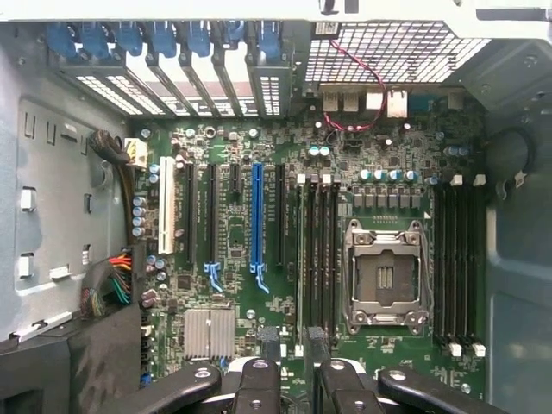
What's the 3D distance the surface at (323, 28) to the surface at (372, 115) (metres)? 0.141
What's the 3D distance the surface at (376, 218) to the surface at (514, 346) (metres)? 0.150
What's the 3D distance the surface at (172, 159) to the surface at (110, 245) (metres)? 0.093
